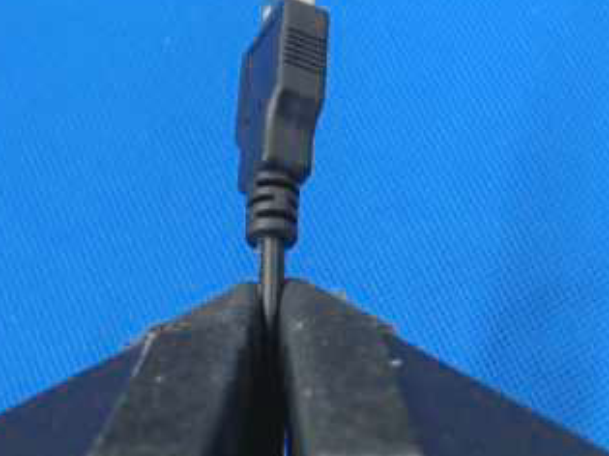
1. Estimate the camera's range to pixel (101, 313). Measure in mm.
238 millimeters.
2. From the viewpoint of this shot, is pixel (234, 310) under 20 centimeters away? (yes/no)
Yes.
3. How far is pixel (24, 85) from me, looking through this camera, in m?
0.260 meters.
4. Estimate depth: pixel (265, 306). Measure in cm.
14.3 centimeters.
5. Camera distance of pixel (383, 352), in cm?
12.1 centimeters.
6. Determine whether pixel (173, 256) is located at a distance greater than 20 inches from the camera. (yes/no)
No.
